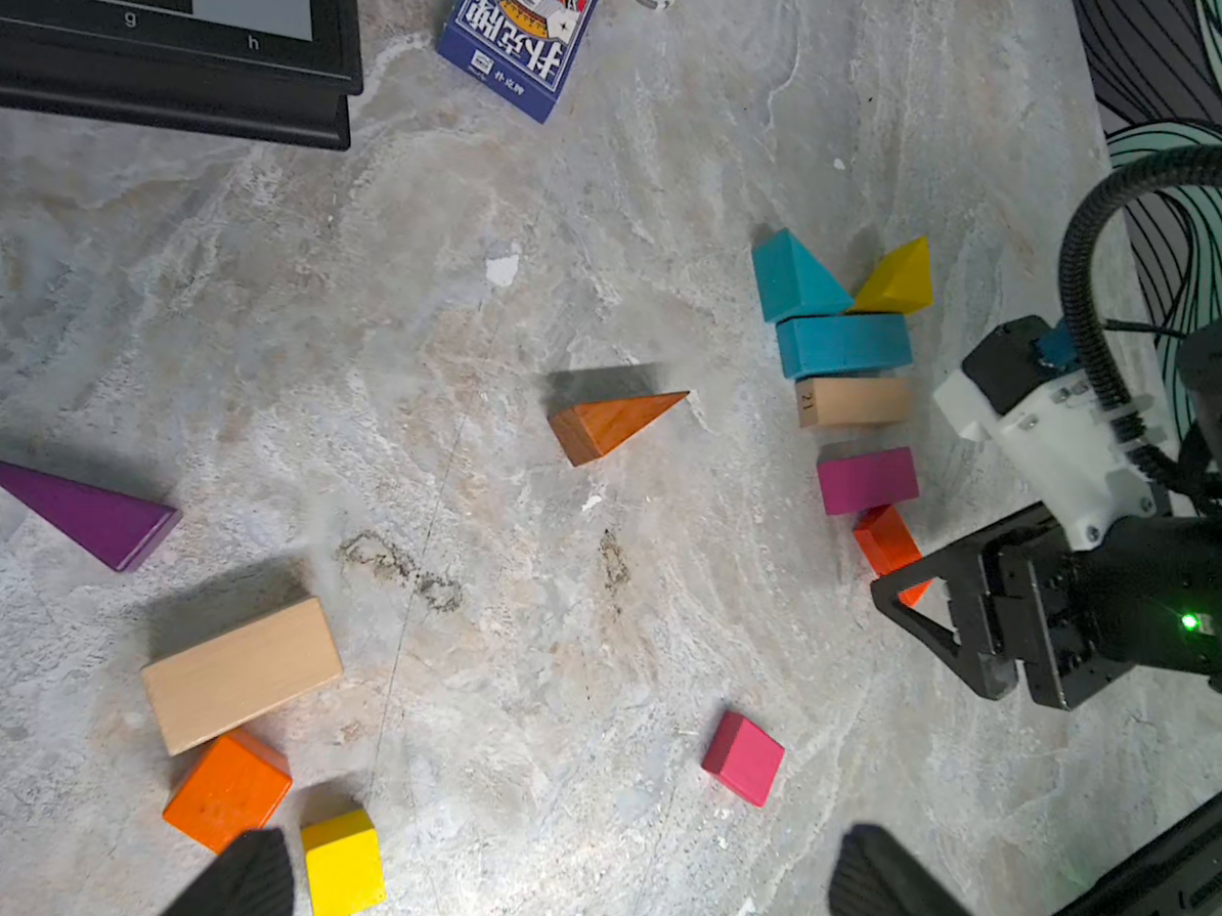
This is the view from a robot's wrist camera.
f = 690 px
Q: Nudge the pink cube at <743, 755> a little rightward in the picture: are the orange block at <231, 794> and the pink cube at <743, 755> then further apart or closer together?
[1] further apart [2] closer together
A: 1
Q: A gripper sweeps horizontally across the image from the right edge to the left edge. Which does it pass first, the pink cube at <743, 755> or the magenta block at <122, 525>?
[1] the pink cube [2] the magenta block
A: 1
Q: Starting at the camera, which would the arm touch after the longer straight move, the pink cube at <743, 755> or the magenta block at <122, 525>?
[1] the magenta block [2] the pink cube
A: 2
